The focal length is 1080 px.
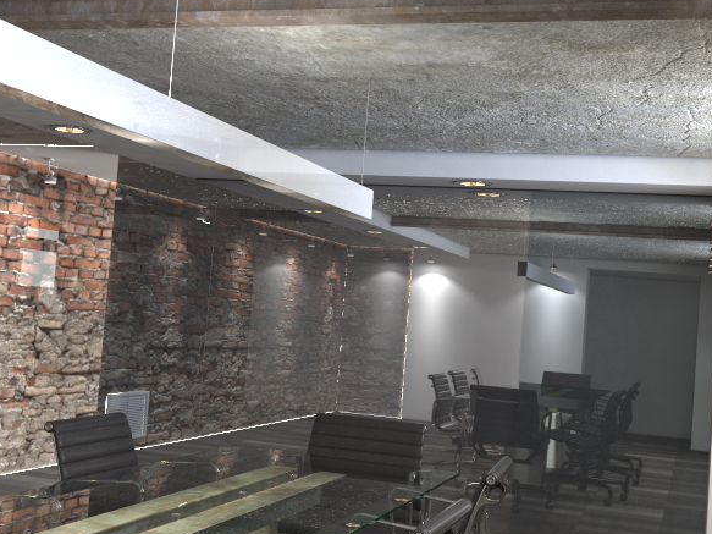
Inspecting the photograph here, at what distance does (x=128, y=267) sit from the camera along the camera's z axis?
264 inches

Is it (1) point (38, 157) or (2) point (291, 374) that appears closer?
(1) point (38, 157)

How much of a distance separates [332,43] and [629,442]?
308 cm

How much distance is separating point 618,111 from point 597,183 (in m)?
1.18

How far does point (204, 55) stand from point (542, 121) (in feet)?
5.19

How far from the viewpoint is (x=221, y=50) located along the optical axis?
381 cm

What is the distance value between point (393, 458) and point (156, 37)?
1907 mm

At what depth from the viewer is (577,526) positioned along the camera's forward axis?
5766 millimetres

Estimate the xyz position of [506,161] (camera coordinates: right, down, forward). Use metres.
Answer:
(0.78, -0.54, 5.62)

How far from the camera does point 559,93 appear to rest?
4.11m

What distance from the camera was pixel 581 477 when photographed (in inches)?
227

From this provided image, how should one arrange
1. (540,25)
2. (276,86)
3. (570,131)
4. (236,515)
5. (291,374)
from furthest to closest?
(291,374) > (570,131) > (276,86) > (540,25) > (236,515)

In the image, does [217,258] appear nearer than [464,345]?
No

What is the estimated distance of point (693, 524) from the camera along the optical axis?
5.59 meters

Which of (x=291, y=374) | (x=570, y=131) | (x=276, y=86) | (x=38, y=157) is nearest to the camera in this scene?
(x=276, y=86)

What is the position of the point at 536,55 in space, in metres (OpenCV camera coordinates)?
(0.59, -0.70, 3.58)

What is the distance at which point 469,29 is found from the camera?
10.9ft

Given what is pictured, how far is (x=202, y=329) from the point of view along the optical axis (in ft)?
21.4

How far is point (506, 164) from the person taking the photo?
221 inches

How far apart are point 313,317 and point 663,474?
2102 mm

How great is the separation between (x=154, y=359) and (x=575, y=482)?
8.52 ft

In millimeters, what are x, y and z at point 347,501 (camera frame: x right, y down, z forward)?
(-26, 689, 3190)

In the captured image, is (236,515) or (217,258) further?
(217,258)
